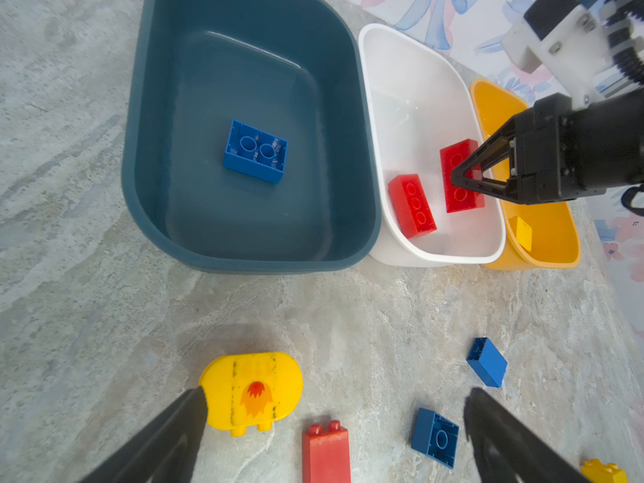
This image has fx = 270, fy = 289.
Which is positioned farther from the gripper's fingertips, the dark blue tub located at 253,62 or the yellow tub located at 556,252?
the yellow tub

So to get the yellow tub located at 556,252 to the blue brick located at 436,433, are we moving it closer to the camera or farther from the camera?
closer

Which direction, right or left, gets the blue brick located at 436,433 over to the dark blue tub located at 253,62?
left

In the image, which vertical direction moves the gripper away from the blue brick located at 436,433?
up

